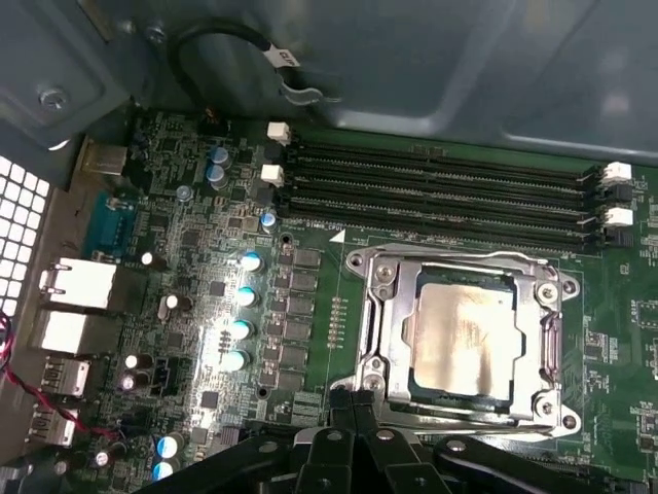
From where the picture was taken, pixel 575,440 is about 16.4 cm away.
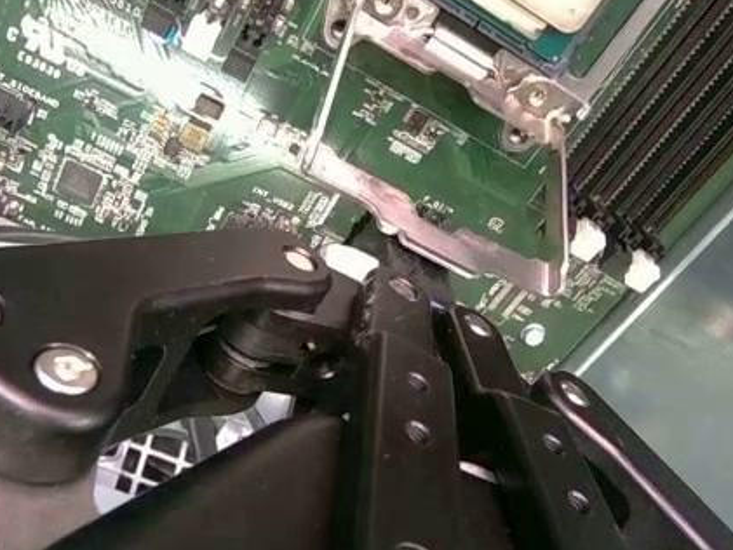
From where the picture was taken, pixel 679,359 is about 19.4 cm away.
